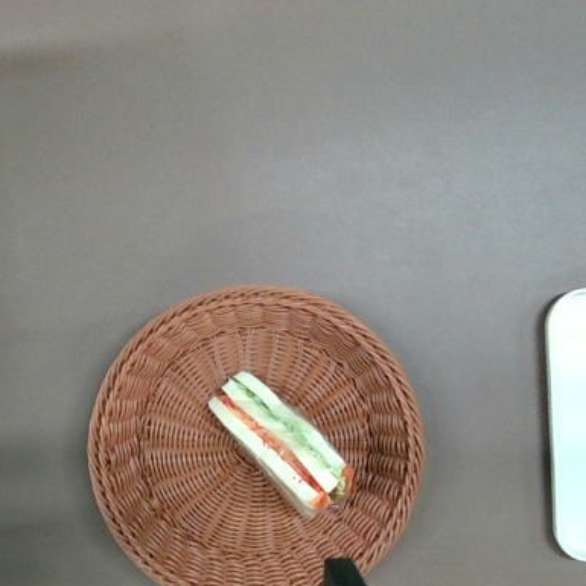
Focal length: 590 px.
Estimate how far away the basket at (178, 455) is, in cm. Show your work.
Physical size ≈ 29.2 cm
Edge pixels: (111, 532), (398, 365)
Size in pixels = √((398 − 111)² + (532 − 365)²) = 332 px
Depth = focal length × physical size / size in pixels = 590 × 29.2 / 332 = 51.9 cm
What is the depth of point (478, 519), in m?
0.579
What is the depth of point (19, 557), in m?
0.588
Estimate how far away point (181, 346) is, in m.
0.540
